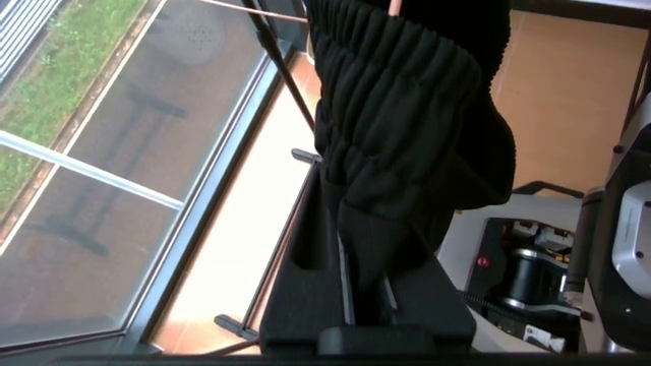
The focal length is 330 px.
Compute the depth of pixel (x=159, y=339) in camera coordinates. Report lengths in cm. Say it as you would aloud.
One hundred twenty-nine centimetres
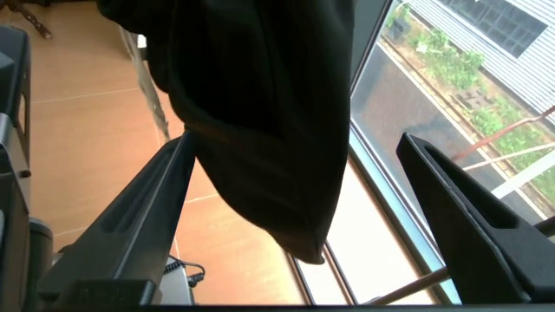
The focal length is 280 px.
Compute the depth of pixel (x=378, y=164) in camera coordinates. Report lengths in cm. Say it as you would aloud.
One hundred thirty-seven centimetres
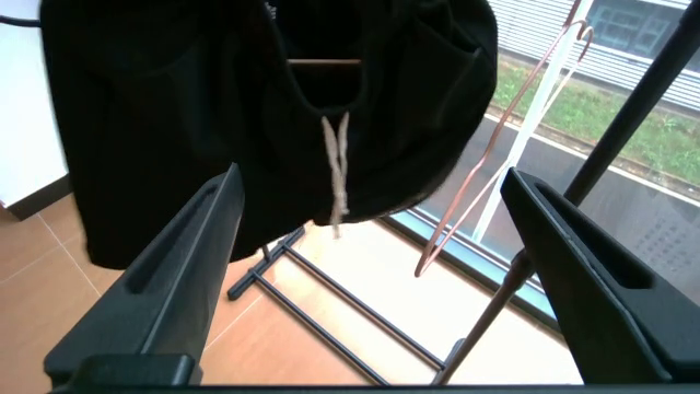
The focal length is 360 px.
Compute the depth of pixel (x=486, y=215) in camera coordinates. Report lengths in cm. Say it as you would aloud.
One hundred fourteen centimetres
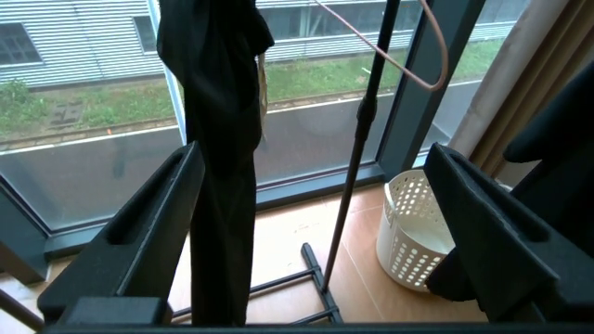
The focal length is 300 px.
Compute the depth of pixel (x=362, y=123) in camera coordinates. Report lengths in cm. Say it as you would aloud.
Fifty-five centimetres
